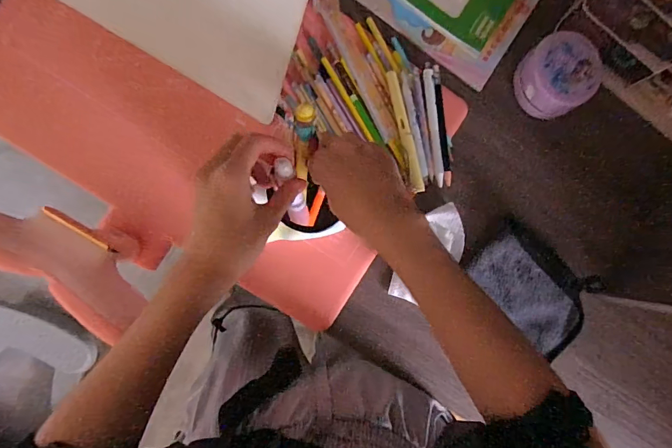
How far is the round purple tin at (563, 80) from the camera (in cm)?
48.8
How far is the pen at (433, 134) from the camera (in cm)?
48.6
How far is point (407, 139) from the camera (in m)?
0.474
